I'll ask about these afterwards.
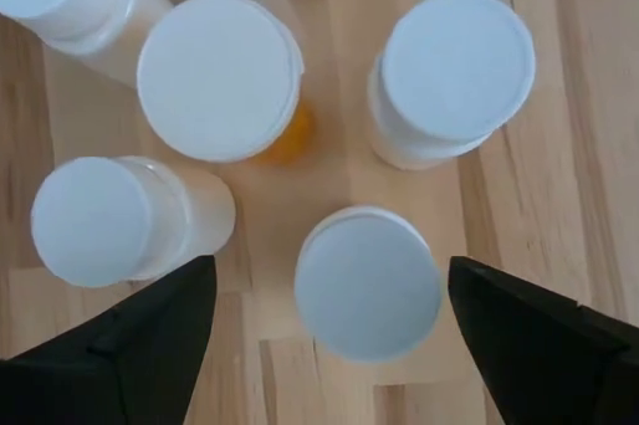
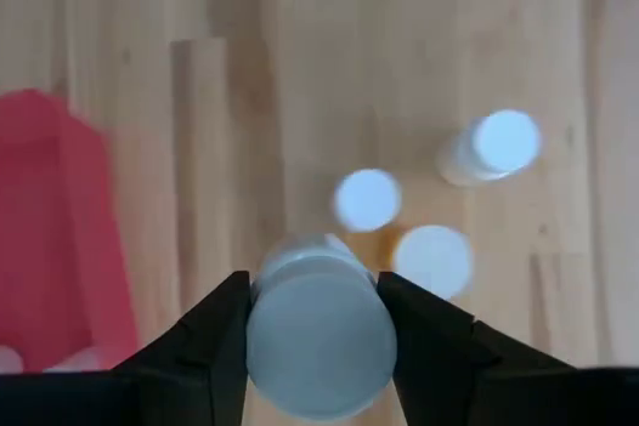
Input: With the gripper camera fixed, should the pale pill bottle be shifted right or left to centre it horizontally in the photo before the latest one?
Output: left
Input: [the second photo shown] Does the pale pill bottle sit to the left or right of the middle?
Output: right
